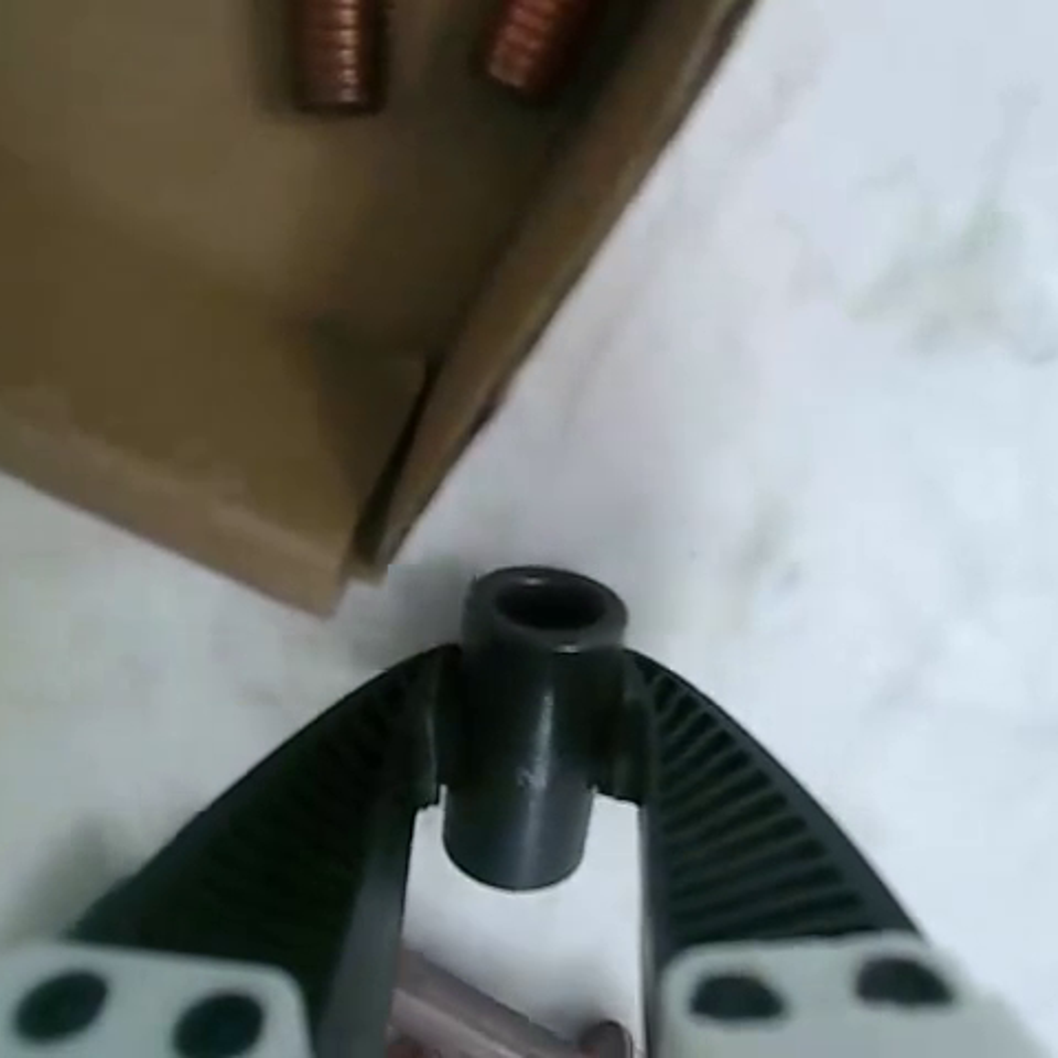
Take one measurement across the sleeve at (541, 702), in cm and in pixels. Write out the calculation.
Actual span ≈ 4.0 cm
Endpoints: (541, 567), (541, 889)
Apparent span = 889 - 567 = 322 px
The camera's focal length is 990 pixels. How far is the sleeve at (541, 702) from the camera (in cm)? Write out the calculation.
Distance from the camera = focal length × actual span / apparent span = 990 × 4.0 / 322 = 12.3 cm
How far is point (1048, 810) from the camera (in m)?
0.13
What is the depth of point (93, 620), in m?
0.12
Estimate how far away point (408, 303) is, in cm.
10.5
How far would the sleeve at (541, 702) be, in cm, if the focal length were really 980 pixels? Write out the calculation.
Distance from the camera = focal length × actual span / apparent span = 980 × 4.0 / 322 = 12.2 cm
